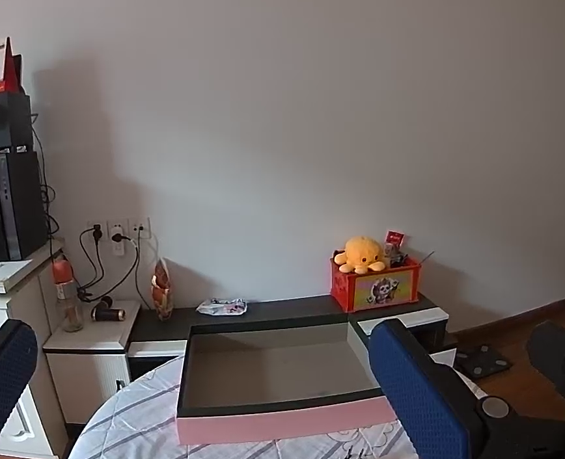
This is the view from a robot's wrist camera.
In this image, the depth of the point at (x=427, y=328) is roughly 1.43 meters.
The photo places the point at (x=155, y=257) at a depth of 1.54 meters.
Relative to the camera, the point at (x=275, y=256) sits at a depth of 1.64 meters.
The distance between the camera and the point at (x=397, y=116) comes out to 1.64 meters.
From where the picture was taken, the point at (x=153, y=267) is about 1.55 meters away.
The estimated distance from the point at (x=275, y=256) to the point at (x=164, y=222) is 0.47 meters.
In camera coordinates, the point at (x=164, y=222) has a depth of 1.53 meters.
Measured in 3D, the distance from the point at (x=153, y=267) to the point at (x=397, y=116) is 1.20 meters.
